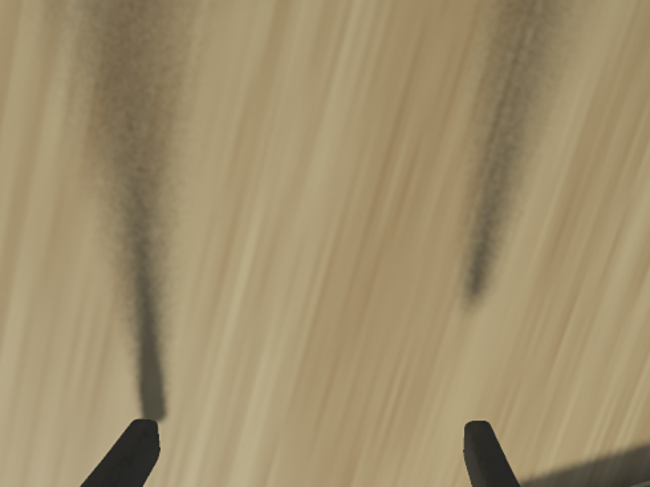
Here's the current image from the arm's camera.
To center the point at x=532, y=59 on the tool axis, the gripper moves 4.8 cm to the right and 7.7 cm up.
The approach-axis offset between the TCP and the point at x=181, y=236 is 0.8 cm.
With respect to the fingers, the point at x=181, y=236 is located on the left.
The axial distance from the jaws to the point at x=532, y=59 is 3.1 cm.
